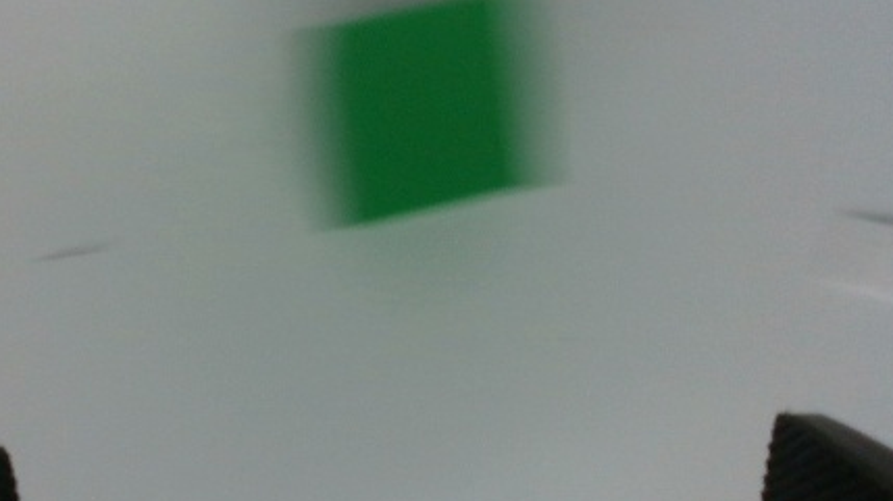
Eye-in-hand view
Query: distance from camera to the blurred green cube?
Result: 225 mm
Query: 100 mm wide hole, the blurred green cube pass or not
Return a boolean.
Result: True
